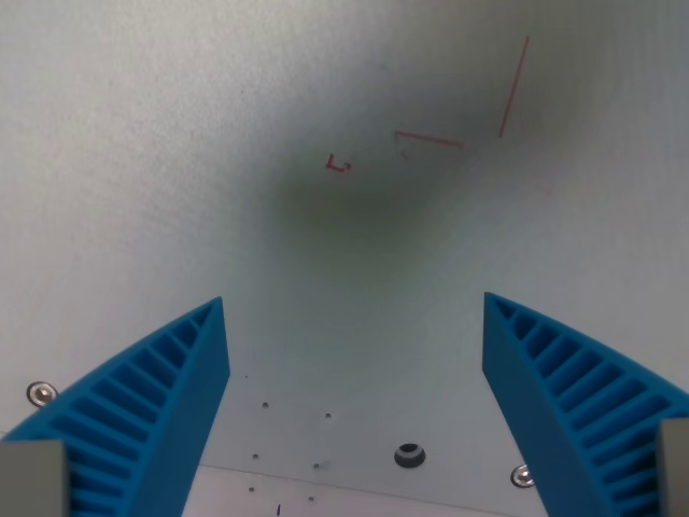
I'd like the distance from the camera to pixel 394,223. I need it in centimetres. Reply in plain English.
In this image, the depth of pixel 394,223 is roughly 32.0 centimetres.

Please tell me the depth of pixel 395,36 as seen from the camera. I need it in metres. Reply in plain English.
From the viewpoint of this photo, pixel 395,36 is 0.283 metres away.

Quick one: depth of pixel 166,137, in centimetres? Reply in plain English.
The camera sees pixel 166,137 at a depth of 30.3 centimetres.

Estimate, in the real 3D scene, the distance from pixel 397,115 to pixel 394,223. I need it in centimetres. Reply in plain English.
Pixel 397,115 and pixel 394,223 sit about 5.3 centimetres from each other.

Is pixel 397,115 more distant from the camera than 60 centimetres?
no

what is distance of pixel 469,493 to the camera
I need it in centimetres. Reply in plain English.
In camera coordinates, pixel 469,493 has a depth of 38.9 centimetres.

